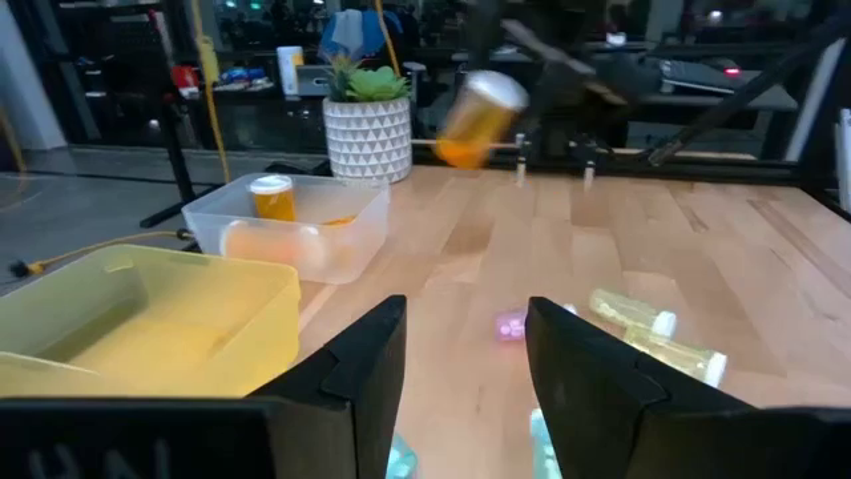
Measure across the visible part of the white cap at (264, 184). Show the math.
Real size ≈ 4.6 cm
Edges: (250, 184), (291, 184)
Apparent size = 291 − 250 = 41 px
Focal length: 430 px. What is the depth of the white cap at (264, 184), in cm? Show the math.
Depth = focal length × real size / apparent size = 430 × 4.6 / 41 = 48.2 cm
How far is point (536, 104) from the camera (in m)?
0.33
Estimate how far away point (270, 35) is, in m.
3.21
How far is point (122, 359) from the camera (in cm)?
32.8
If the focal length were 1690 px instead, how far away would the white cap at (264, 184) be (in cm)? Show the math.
Depth = focal length × real size / apparent size = 1690 × 4.6 / 41 = 189.6 cm
